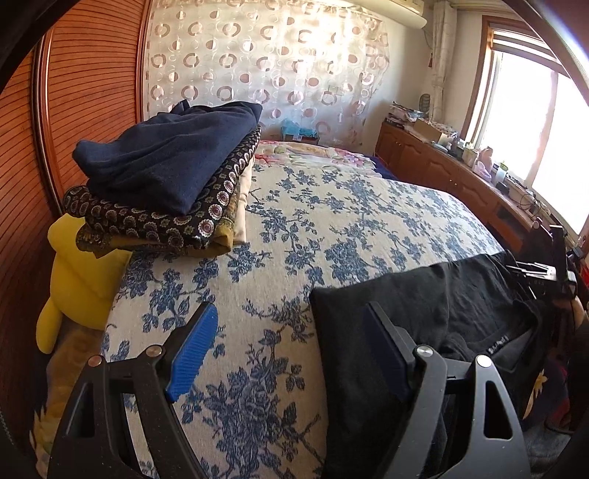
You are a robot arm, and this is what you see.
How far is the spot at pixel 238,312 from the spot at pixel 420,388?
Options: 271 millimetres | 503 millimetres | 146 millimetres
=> 146 millimetres
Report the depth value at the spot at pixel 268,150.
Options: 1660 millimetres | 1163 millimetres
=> 1163 millimetres
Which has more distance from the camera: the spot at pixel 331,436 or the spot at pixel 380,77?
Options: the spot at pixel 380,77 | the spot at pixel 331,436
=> the spot at pixel 380,77
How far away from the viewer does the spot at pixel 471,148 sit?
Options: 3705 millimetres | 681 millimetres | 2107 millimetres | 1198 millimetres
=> 1198 millimetres
